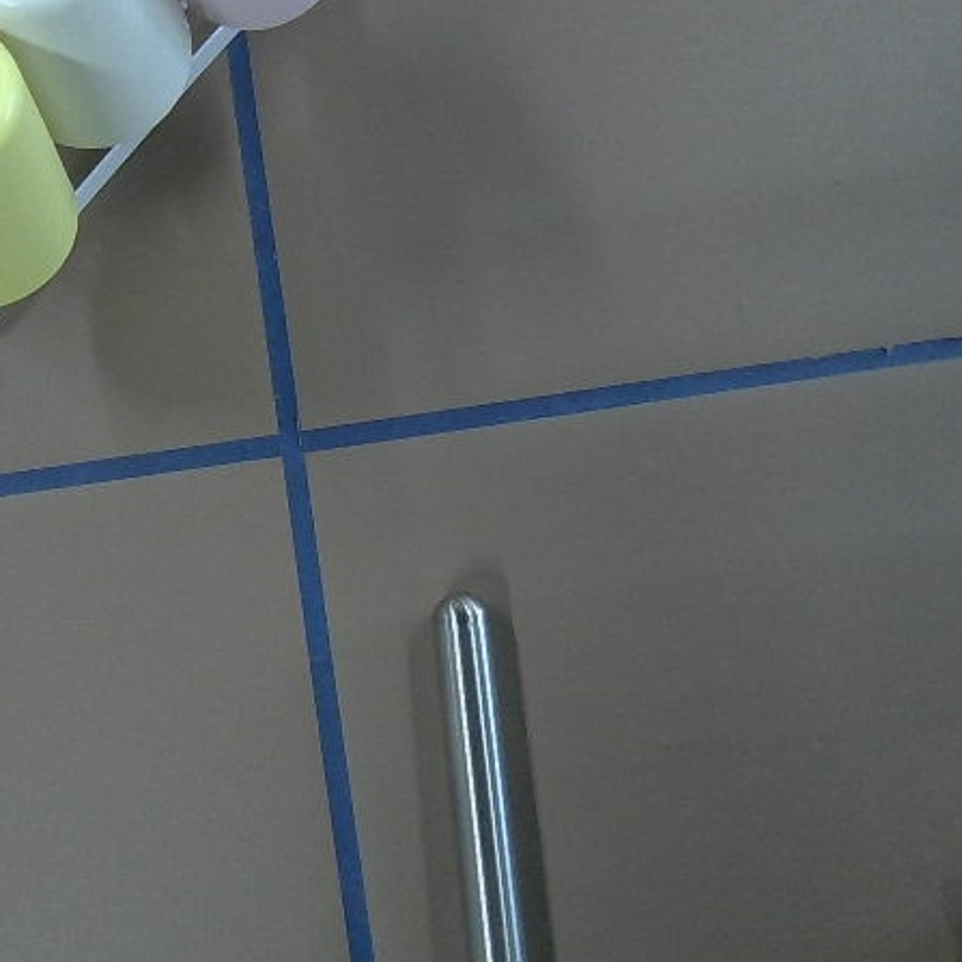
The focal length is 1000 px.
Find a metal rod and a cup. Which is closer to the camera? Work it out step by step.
Metal rod: pixel (465, 629), depth ≈ 41.3 cm
Cup: pixel (78, 3), depth ≈ 30.2 cm
Depths: 30.2 < 41.3
Closer: cup
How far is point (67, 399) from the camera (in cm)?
43.6
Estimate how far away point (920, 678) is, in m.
0.427
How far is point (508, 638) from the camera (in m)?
0.428
